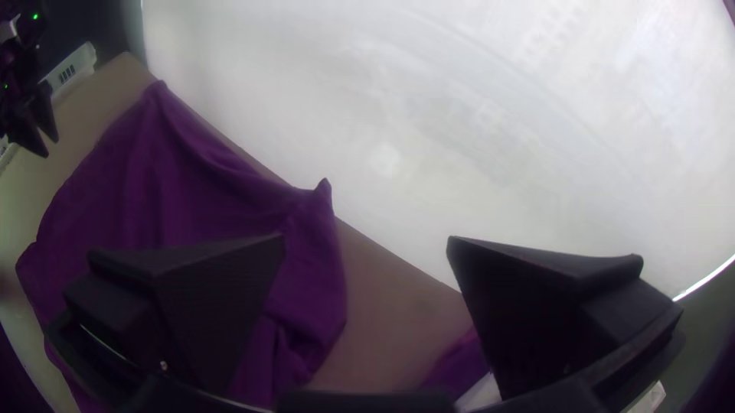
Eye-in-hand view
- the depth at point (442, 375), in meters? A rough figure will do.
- approximately 0.21 m
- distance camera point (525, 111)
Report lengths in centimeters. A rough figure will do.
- approximately 35 cm
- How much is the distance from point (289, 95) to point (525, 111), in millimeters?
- approximately 449 mm
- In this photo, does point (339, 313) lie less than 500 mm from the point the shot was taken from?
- yep
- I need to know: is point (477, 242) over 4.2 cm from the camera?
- yep
